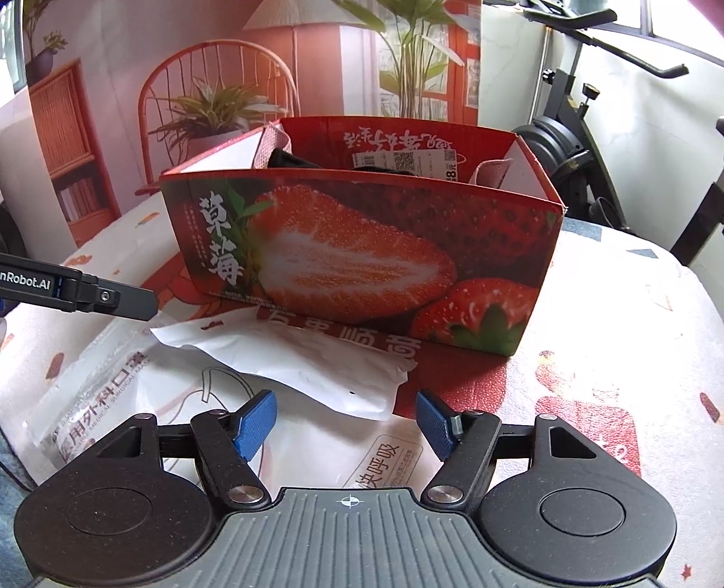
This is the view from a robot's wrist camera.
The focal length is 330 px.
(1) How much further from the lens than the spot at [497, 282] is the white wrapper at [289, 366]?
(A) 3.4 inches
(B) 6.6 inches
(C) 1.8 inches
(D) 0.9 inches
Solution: C
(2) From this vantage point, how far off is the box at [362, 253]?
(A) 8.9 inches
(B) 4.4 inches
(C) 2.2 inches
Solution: A
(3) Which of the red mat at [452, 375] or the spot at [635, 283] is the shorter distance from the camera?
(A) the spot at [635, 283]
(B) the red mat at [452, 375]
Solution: B
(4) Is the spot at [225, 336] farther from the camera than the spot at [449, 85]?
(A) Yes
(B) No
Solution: B
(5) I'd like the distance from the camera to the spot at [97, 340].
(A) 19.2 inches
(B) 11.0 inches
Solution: B
